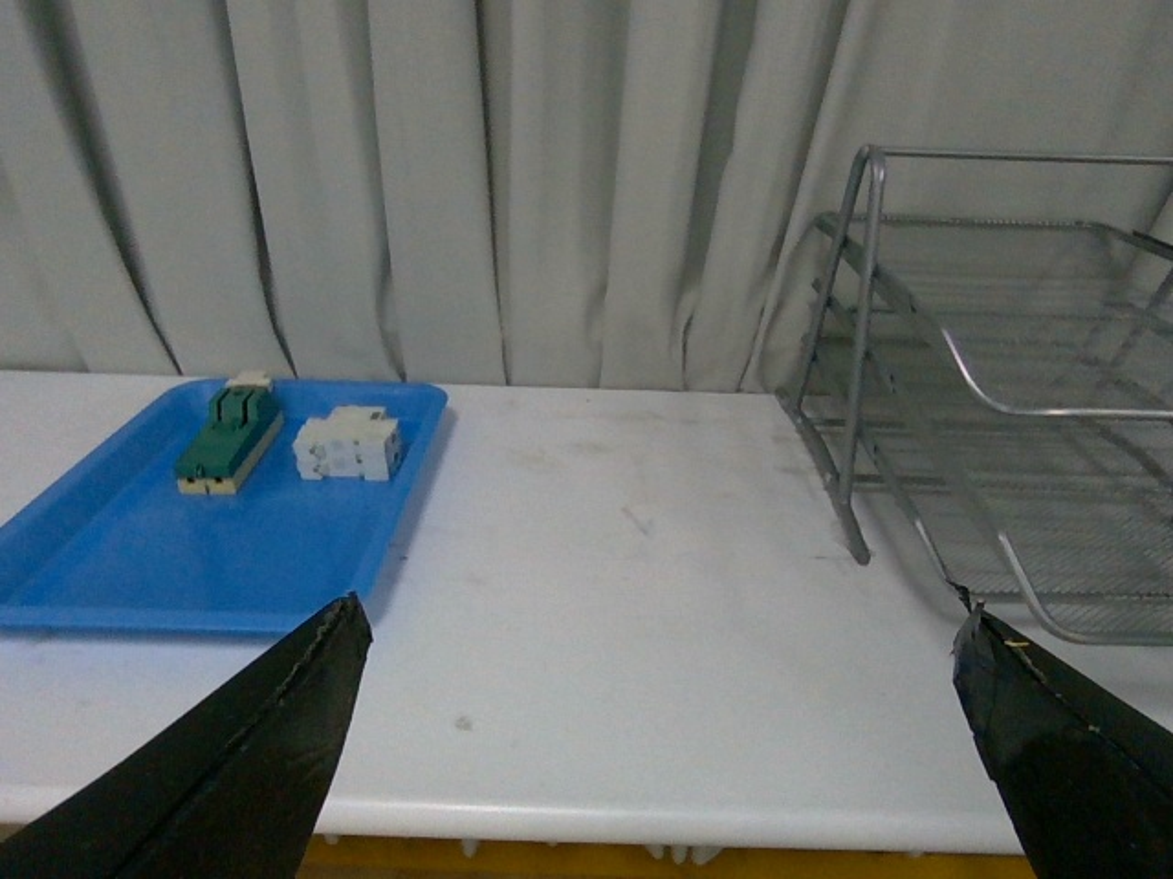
Is the white blocky component too wide for the jaws at an opening of 20 centimetres? no
As seen in the frame, should the flat blue tray at pixel (110, 568) be carried up or down to reach the green-and-cream switch block at pixel (228, 434)? up
To reach the flat blue tray at pixel (110, 568), does the rack at pixel (855, 478) need to go left or right, judging by the image? left
